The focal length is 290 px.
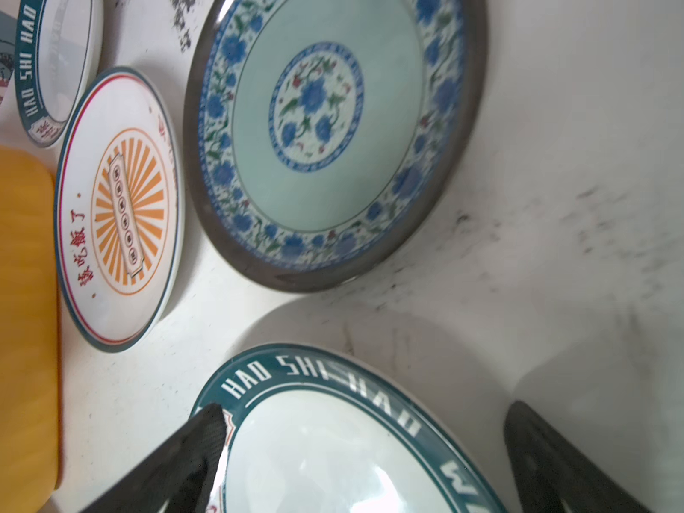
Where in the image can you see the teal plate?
[333,133]

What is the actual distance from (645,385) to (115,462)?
338mm

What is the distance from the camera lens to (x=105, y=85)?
8.60 inches

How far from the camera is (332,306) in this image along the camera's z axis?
134 millimetres

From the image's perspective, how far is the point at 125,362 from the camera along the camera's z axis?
9.42 inches

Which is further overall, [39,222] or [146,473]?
[39,222]

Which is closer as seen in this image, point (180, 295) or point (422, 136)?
point (422, 136)

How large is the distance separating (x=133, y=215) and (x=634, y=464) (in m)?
0.29

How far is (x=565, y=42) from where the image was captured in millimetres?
83

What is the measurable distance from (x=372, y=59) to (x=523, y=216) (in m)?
0.08

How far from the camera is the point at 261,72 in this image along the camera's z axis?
0.15 metres

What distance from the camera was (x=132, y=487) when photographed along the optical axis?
0.219 ft

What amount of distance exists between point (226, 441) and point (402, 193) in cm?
15.3

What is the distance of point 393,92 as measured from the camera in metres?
0.11

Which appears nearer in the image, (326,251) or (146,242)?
(326,251)

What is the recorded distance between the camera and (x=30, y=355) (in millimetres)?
283

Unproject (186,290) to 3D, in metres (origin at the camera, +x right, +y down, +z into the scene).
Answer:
(-0.099, 0.021, 0.195)

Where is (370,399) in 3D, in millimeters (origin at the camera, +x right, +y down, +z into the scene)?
(12, 51, 110)

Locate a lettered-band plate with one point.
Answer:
(333, 443)
